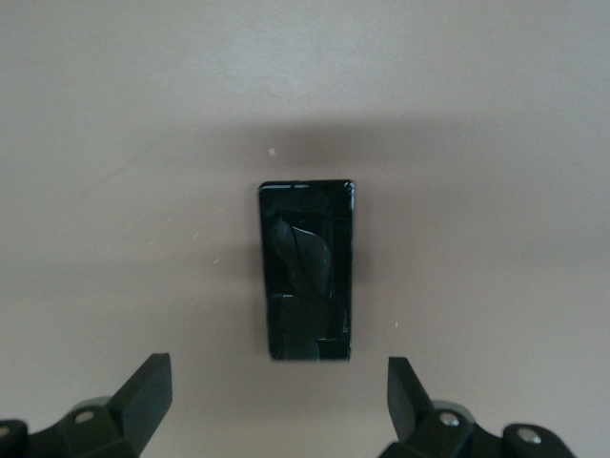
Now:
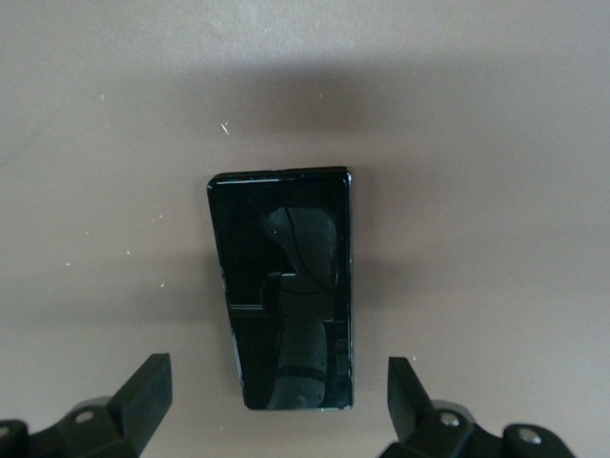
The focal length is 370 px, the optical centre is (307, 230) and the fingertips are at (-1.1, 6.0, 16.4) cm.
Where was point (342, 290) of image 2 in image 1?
[344, 268]
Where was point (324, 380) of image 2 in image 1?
[327, 337]
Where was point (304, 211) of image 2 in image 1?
[321, 209]
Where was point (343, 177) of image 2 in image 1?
[348, 187]
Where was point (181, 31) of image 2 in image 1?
[250, 91]
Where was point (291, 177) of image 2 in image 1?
[313, 186]
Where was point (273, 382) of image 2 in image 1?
[290, 338]
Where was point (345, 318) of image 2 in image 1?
[346, 289]
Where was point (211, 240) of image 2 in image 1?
[256, 227]
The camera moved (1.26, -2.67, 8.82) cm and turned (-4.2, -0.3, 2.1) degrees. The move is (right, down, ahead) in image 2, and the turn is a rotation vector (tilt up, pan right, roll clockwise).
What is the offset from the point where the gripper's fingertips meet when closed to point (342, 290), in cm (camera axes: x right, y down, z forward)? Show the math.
Same point in image 1: (344, 268)
Lens distortion: small
Without the rotation = (344, 268) rotated by (4.2, 0.3, -2.1) degrees = (347, 239)
Disparity in y = 239 - 290 = -51 px
Pixels from centre = 239 - 230 = 9 px
Depth = (focal length * move down - pixels from centre * move ahead) / disparity = (370 * (-2.67) - 9 * 8.82) / (-51) = (-987.9 - 79.38) / (-51) = -1067.28 / (-51) = 20.9 cm
Right of the camera = (x - centre x) * depth / focal length = (342 - 307) * 20.9 / 370 = 2.0 cm
Down from the camera = (y - centre y) * depth / focal length = (290 - 230) * 20.9 / 370 = 3.4 cm
From the fingertips = (right, down, depth) - fingertips = (2.0, 3.4, 20.9) - (-1.1, 6.0, 16.4) = (3.1, -2.6, 4.5) cm
Between the fingers? no
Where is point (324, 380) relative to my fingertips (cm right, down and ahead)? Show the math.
Same point in image 1: (327, 337)
Lens distortion: small
Without the rotation = (327, 337) rotated by (4.2, 0.3, -2.1) degrees = (332, 307)
Disparity in y = 307 - 380 = -73 px
Pixels from centre = 307 - 230 = 77 px
Depth = (focal length * move down - pixels from centre * move ahead) / disparity = (370 * (-2.67) - 77 * 8.82) / (-73) = (-987.9 - 679.14) / (-73) = -1667.04 / (-73) = 22.8 cm
Right of the camera = (x - centre x) * depth / focal length = (324 - 307) * 22.8 / 370 = 1.0 cm
Down from the camera = (y - centre y) * depth / focal length = (380 - 230) * 22.8 / 370 = 9.2 cm
From the fingertips = (right, down, depth) - fingertips = (1.0, 9.2, 22.8) - (-1.1, 6.0, 16.4) = (2.1, 3.2, 6.4) cm
Between the fingers? no
